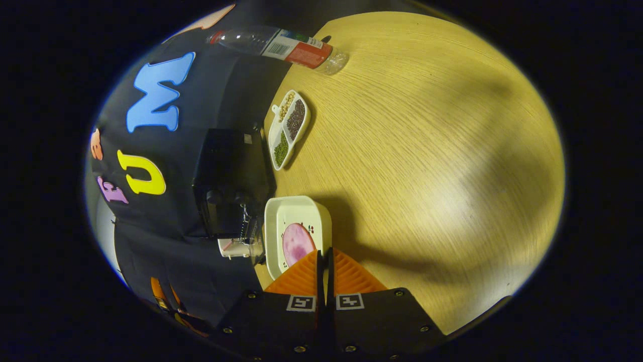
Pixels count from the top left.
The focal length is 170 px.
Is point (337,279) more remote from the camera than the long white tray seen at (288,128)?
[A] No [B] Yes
A
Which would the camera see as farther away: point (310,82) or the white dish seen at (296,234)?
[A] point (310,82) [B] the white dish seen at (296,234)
A
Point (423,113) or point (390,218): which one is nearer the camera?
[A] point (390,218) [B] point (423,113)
B
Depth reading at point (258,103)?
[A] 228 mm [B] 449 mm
B
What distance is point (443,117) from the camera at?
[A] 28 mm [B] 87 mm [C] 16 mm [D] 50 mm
B
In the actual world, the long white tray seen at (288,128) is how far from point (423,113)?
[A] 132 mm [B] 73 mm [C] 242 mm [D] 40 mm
C
